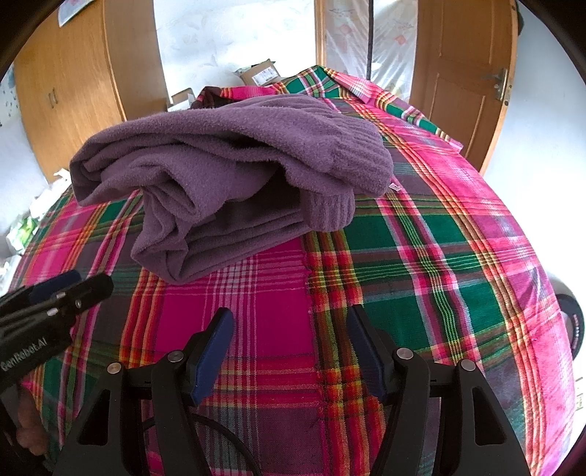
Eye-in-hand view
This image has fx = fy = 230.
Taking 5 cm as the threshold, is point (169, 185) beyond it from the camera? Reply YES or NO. YES
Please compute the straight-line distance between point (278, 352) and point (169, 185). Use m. The segment joining point (278, 352) and point (169, 185) has a length of 0.101 m.
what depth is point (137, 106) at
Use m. In this image, the depth of point (137, 106) is roughly 0.742 m.
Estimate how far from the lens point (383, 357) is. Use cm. Point (383, 357) is at a depth of 7.1 cm.
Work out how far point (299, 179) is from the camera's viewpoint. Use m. Point (299, 179) sits 0.092 m from the camera.
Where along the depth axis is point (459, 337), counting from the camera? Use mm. From where the picture was taken, point (459, 337) is about 109 mm away.
